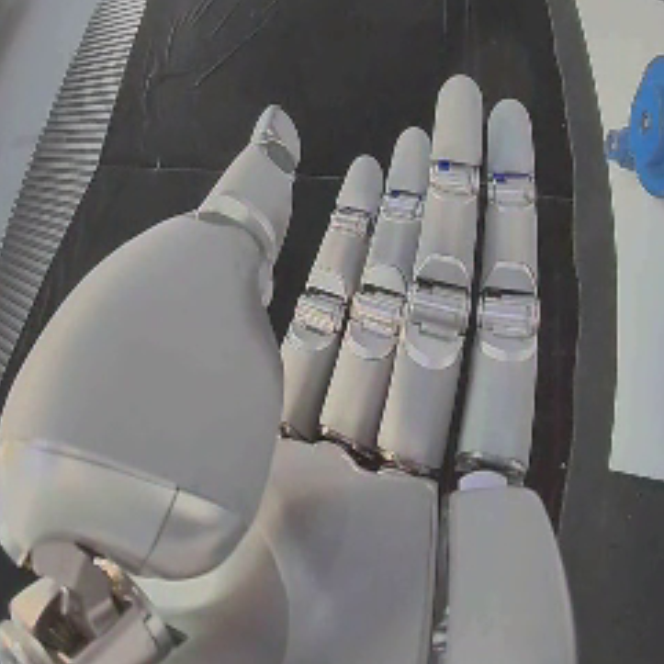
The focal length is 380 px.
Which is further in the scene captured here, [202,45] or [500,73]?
[202,45]

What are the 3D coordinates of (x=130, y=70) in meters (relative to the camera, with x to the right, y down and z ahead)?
(-0.663, -0.697, 0.995)

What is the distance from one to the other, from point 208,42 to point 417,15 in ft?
1.995

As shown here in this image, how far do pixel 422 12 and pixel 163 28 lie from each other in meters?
0.847

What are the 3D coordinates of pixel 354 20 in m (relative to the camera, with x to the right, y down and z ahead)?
(0.083, -0.608, 0.802)

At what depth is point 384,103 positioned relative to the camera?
0.756m

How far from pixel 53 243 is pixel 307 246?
95.1 cm

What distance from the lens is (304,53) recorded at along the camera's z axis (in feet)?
2.704

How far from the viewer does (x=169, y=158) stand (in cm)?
88.9

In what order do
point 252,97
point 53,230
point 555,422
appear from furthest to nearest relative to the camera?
point 53,230 → point 252,97 → point 555,422

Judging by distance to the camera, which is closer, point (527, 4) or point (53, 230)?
point (527, 4)

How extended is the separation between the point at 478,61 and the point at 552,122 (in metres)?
0.190

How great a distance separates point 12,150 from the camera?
1.244m

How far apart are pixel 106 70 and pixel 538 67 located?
140.5 cm

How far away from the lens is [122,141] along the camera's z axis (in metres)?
0.953

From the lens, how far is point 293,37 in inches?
33.08

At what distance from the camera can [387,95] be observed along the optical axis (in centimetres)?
75.7

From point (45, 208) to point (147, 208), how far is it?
615 mm

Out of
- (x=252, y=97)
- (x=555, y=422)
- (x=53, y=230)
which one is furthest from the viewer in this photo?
(x=53, y=230)

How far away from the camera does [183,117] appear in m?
0.899

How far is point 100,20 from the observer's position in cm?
112.5

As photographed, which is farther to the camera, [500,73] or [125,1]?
[125,1]

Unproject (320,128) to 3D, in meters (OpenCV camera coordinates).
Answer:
(-0.015, -0.362, 0.789)
